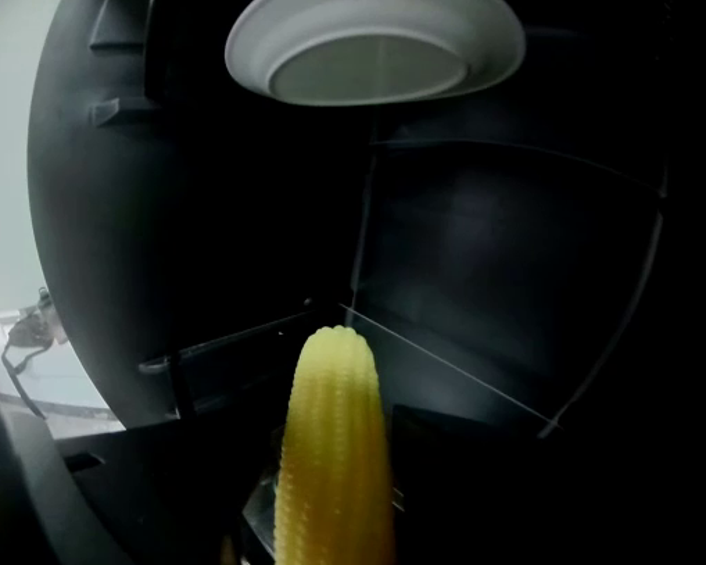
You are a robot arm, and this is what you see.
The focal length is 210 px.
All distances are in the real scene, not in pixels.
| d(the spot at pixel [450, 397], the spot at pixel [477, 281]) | 14.1 cm. |
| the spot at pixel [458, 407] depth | 21.4 cm. |
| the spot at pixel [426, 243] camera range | 22.0 cm. |
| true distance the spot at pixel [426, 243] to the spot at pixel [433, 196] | 4.9 cm. |
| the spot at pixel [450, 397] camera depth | 22.1 cm. |
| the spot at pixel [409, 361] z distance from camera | 25.1 cm. |
